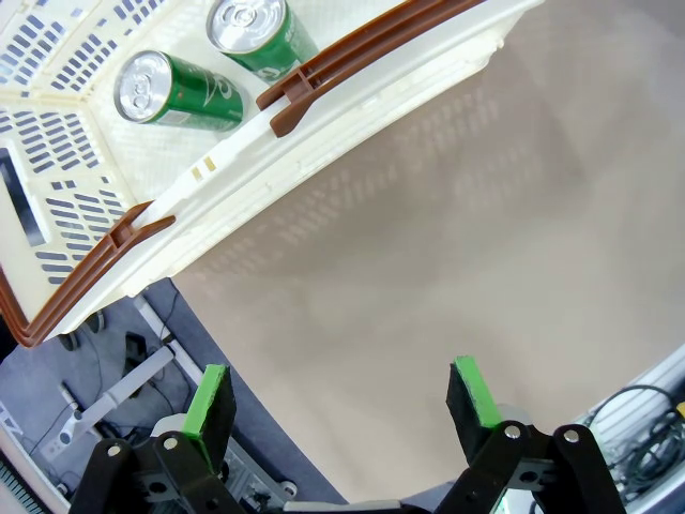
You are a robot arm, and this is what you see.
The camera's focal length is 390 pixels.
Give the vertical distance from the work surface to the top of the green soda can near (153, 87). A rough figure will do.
Its top is 131 millimeters up.

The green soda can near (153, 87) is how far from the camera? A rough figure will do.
Looks like 215 millimeters.

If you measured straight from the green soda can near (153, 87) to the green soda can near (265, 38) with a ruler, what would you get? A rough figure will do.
Roughly 83 millimeters in a straight line.

